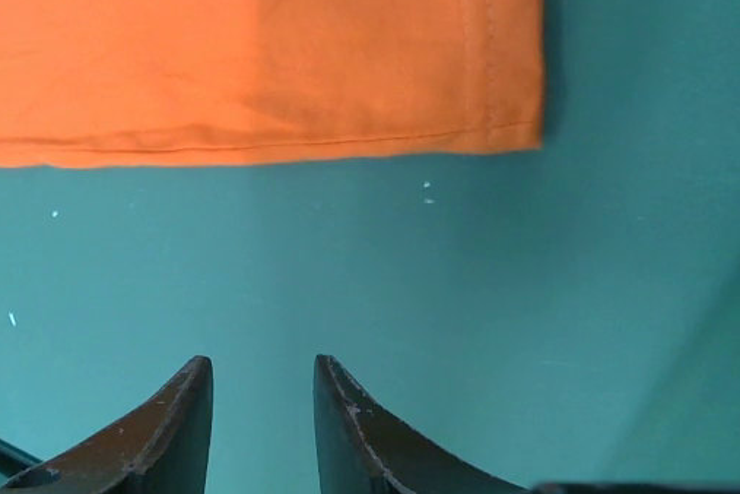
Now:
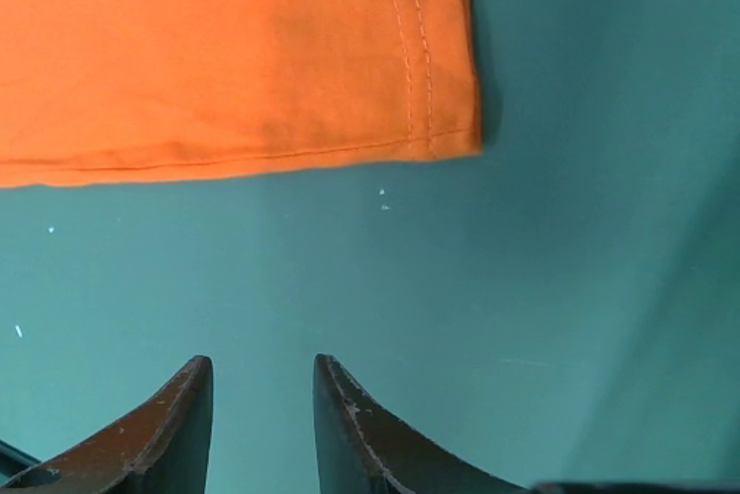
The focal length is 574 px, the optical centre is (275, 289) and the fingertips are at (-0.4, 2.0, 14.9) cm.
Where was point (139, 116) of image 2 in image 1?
[163, 95]
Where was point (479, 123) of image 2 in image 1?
[542, 116]
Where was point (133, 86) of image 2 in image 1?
[159, 64]
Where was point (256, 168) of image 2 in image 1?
[292, 155]
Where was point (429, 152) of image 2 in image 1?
[487, 144]
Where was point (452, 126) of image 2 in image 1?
[515, 118]
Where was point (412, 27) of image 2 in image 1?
[478, 10]
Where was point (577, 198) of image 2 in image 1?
[639, 198]
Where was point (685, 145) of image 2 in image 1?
out of view
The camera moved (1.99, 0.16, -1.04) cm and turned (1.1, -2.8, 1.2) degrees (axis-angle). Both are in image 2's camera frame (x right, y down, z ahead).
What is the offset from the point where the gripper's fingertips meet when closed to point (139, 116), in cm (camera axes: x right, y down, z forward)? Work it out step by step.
Same point in image 1: (163, 95)
Lens distortion: small
With the camera's turn undone = (163, 95) rotated by (-1.1, 2.8, -1.2) degrees = (189, 111)
Disparity in x = 189 - 139 = 50 px
Pixels from centre = 189 - 275 = -86 px
Depth = (focal length * move right - pixels from centre * move ahead) / disparity = (574 * 1.99 - (-86) * (-1.04)) / 50 = (1142.26 - 89.44) / 50 = 1052.82 / 50 = 21.1 cm
Right of the camera = (x - centre x) * depth / focal length = (139 - 275) * 21.1 / 574 = -5.0 cm
Down from the camera = (y - centre y) * depth / focal length = (116 - 289) * 21.1 / 574 = -6.4 cm
From the fingertips = (right, down, depth) - fingertips = (-5.0, -6.4, 21.1) - (-0.4, 2.0, 14.9) = (-4.6, -8.4, 6.2) cm
Between the fingers? no
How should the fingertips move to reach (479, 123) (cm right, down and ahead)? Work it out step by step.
Same point in image 1: (542, 116)
Lens distortion: small
With the camera's turn undone = (542, 116) rotated by (-1.1, 2.8, -1.2) degrees = (572, 118)
Disparity in x = 572 - 479 = 93 px
Pixels from centre = 572 - 275 = 297 px
Depth = (focal length * move right - pixels from centre * move ahead) / disparity = (574 * 1.99 - 297 * (-1.04)) / 93 = (1142.26 - (-308.88)) / 93 = 1451.14 / 93 = 15.6 cm
Right of the camera = (x - centre x) * depth / focal length = (479 - 275) * 15.6 / 574 = 5.5 cm
Down from the camera = (y - centre y) * depth / focal length = (123 - 289) * 15.6 / 574 = -4.5 cm
From the fingertips = (right, down, depth) - fingertips = (5.5, -4.5, 15.6) - (-0.4, 2.0, 14.9) = (5.9, -6.5, 0.7) cm
Between the fingers? no
